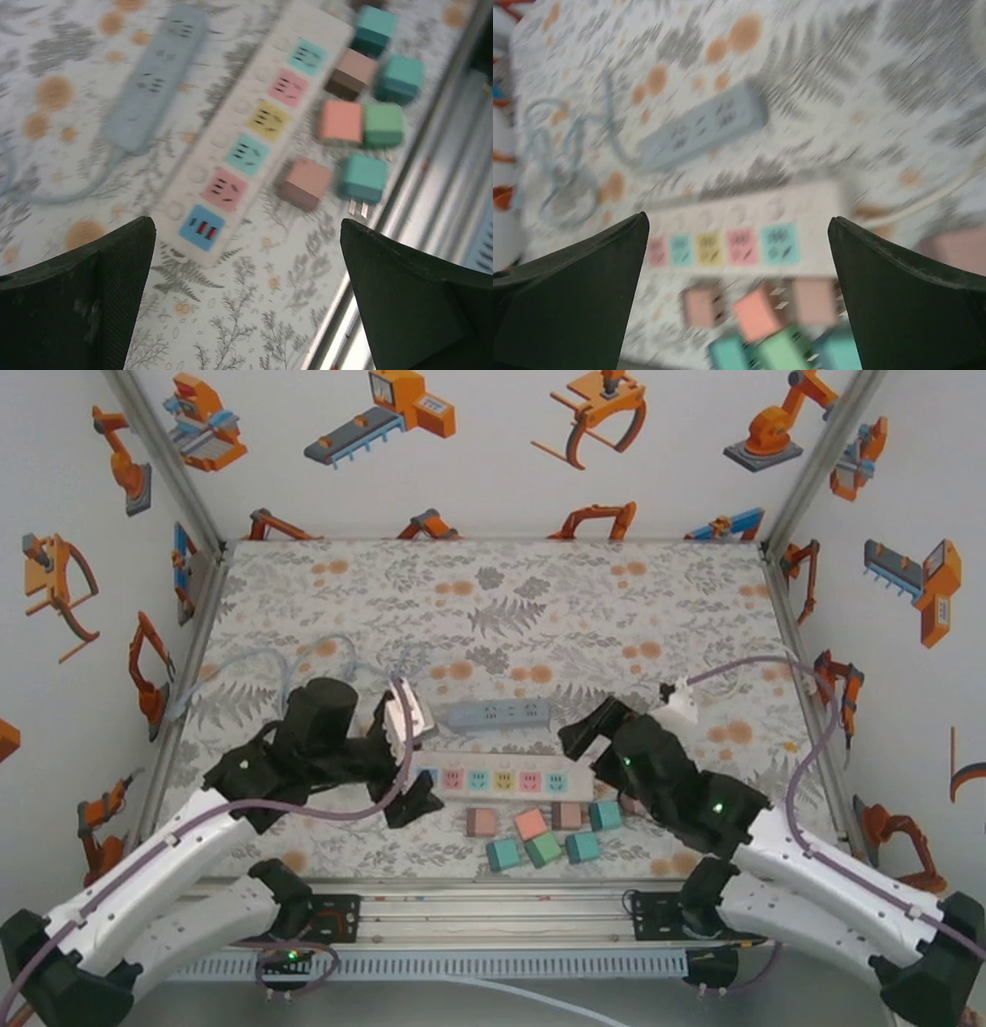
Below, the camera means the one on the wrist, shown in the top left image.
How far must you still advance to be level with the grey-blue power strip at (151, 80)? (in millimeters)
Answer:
205 mm
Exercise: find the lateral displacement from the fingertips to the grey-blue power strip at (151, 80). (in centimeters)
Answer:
left by 10.1 cm
